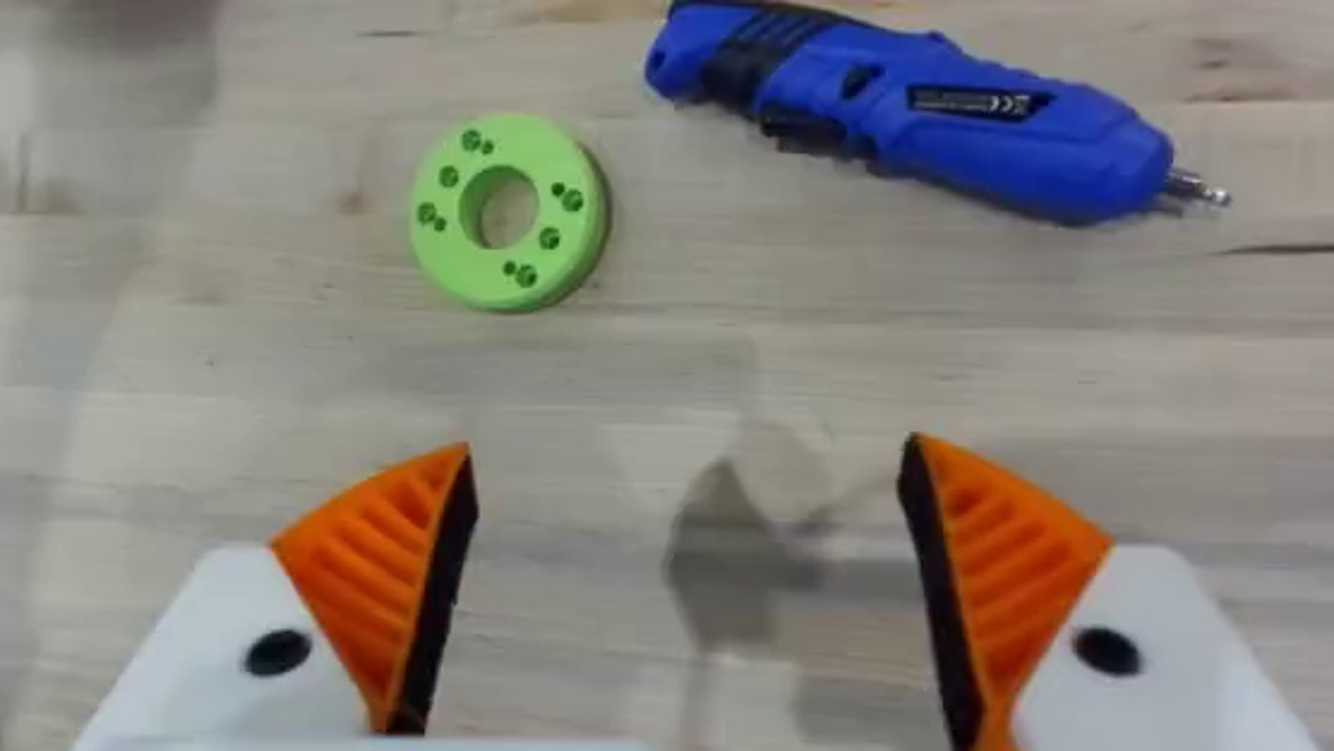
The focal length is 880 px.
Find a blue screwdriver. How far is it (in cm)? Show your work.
Location: (920, 121)
Opposite edges: (659, 35), (1228, 194)
Size in pixels = √((1228 − 659)² + (194 − 35)²) = 591 px
Actual size ≈ 23.2 cm
Depth = focal length × actual size ÷ size in pixels = 880 × 23.2 ÷ 591 = 34.5 cm
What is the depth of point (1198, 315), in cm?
33.9
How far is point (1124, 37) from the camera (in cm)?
35.3
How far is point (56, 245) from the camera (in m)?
0.466
